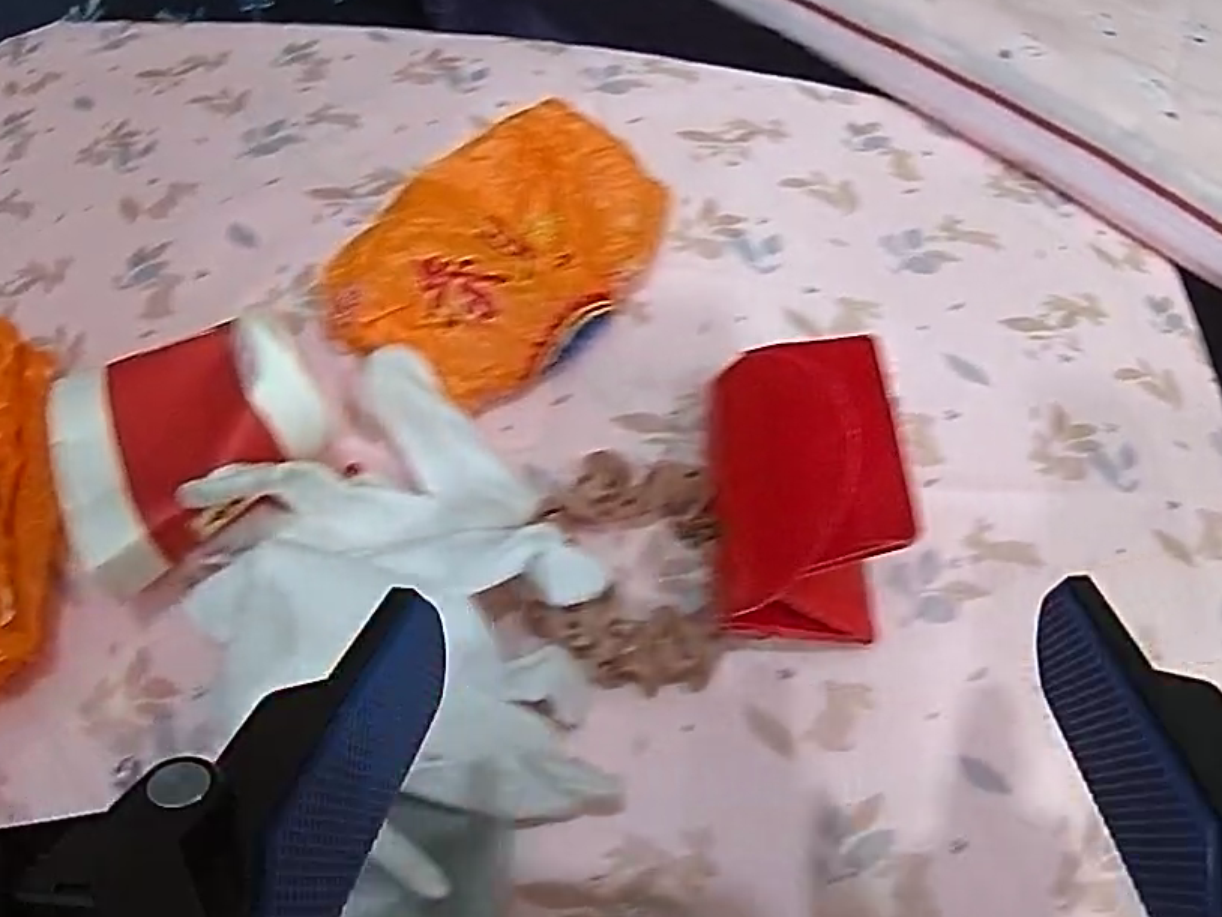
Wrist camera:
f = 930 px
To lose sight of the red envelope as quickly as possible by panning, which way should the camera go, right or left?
Left
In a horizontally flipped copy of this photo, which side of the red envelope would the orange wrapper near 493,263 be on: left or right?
Right
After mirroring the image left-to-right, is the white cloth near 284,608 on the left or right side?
Right
